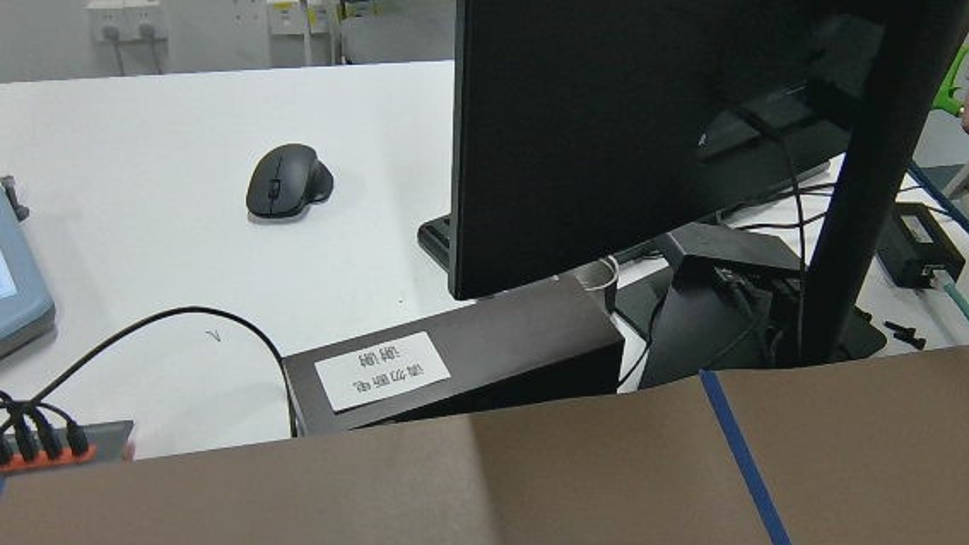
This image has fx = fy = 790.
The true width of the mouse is 82 millimetres.
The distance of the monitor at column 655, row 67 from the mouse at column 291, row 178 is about 446 millimetres.
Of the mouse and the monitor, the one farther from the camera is the mouse.
